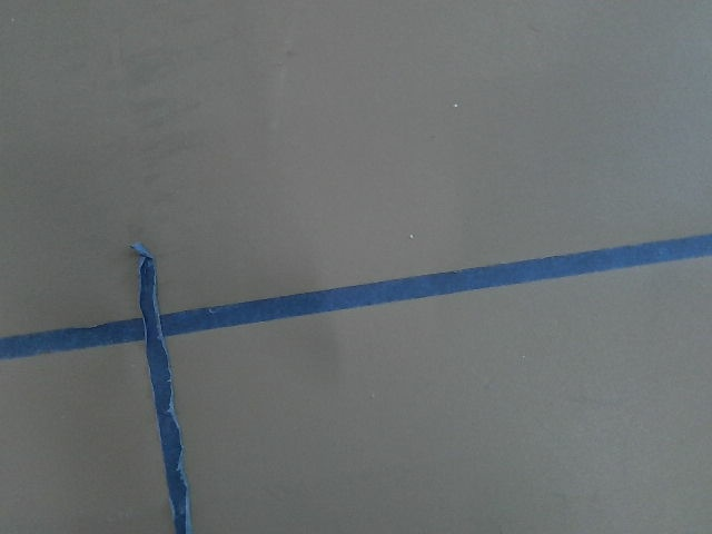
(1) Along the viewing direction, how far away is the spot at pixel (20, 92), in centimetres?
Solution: 22.5
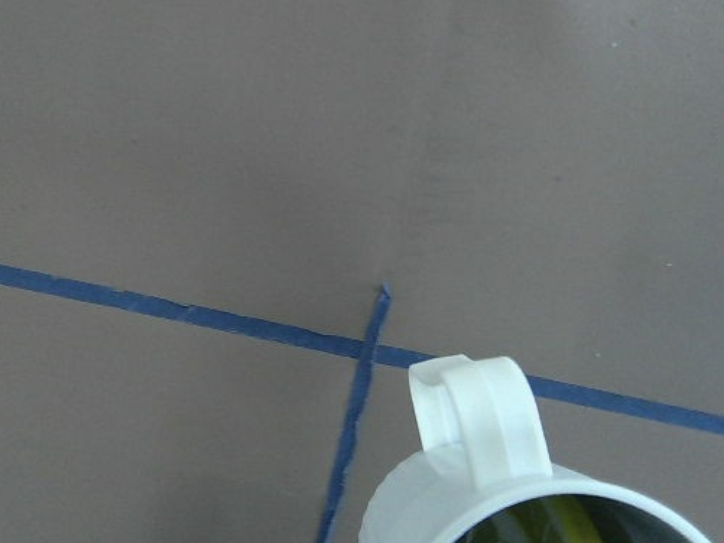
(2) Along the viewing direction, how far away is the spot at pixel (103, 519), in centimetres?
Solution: 33.8
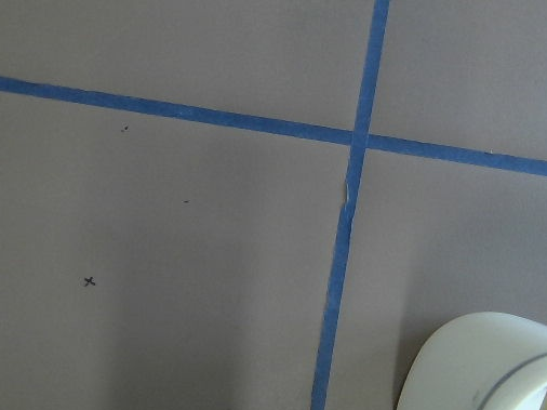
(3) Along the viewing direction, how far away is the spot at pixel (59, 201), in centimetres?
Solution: 34.9
